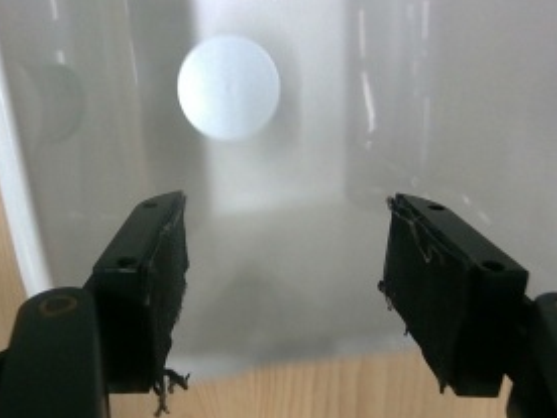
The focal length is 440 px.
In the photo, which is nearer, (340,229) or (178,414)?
(340,229)

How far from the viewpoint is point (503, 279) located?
0.075m

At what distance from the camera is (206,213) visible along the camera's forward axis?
23.7cm

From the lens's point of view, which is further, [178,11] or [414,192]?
[414,192]

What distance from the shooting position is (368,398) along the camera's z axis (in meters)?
0.290

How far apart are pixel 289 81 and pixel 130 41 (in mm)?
81

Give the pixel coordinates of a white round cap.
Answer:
(227,87)

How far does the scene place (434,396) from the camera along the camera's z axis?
297 mm

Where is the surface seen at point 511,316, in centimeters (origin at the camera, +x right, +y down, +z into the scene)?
(3.9, 1.8, 7.7)

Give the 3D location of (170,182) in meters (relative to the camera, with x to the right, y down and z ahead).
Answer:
(-0.058, -0.014, 0.230)

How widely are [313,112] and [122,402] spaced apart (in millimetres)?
208

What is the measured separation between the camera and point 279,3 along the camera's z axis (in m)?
0.213

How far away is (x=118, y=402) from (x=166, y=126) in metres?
0.173

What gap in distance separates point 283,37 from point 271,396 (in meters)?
0.213

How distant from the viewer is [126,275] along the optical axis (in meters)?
0.071

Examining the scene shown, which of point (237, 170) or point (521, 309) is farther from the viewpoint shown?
point (237, 170)

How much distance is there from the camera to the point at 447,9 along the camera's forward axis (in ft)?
0.720

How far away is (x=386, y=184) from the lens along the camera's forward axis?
248 mm
